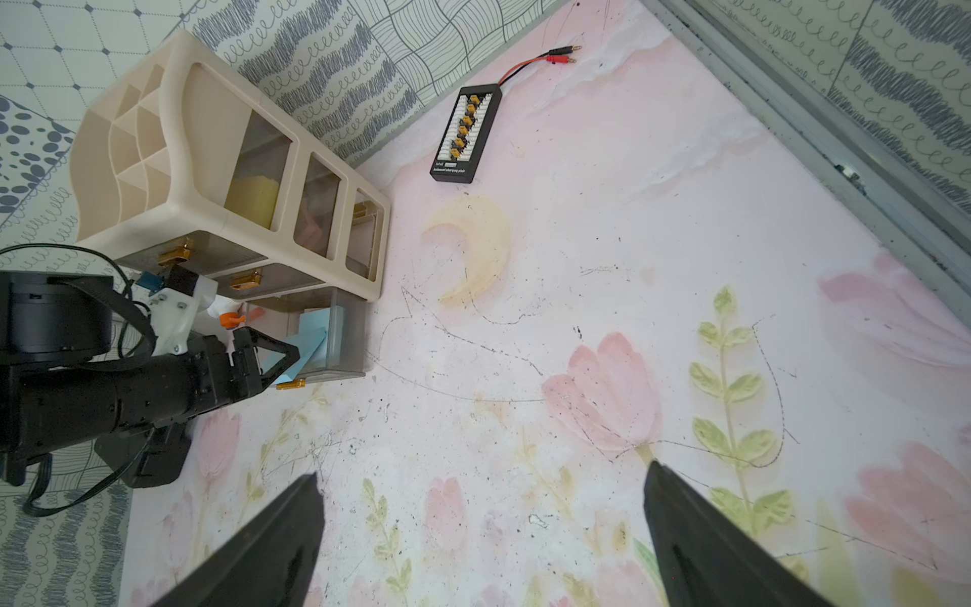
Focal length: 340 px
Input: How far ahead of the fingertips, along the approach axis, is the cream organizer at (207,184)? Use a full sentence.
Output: Ignoring sideways offset, the cream organizer at (207,184) is ahead of the fingertips along the gripper's pointing direction by 25.0 cm.
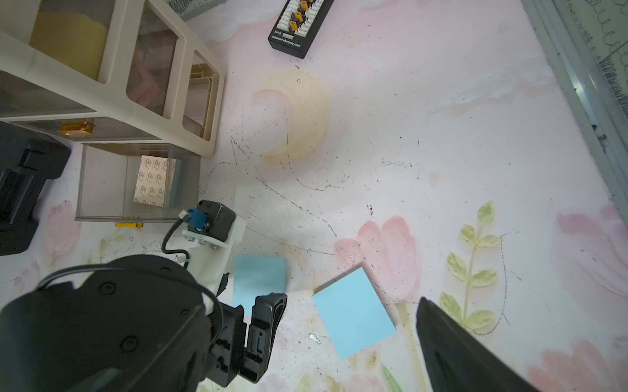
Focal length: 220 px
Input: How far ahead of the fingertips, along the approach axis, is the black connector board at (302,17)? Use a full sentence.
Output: Ignoring sideways offset, the black connector board at (302,17) is ahead of the fingertips along the gripper's pointing direction by 37.1 cm.
